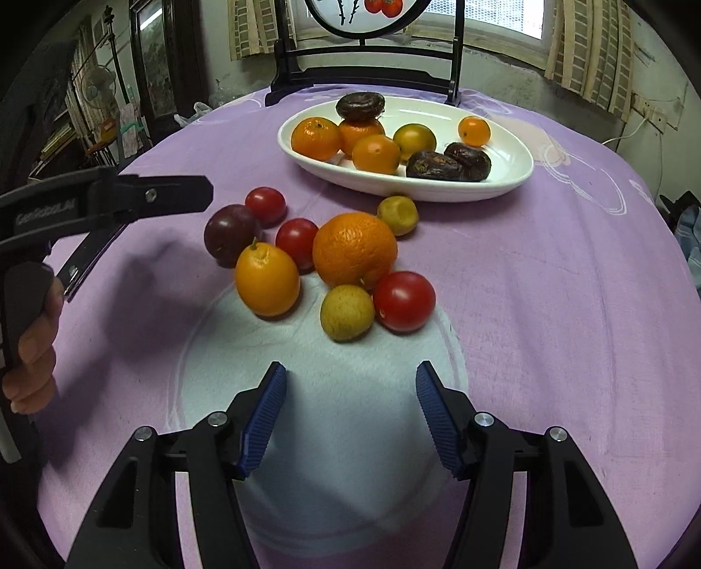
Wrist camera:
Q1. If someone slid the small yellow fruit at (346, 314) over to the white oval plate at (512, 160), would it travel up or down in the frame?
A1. Up

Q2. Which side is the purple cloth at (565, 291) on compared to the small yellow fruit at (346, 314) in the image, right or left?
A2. Right

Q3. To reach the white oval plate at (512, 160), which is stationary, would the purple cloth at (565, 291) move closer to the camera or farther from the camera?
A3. Farther

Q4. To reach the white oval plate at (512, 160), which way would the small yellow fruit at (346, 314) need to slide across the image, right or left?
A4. Right

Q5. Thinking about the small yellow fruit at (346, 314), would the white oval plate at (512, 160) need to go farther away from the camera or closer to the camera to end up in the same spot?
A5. Closer

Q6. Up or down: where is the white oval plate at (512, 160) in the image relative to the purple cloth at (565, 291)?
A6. Up

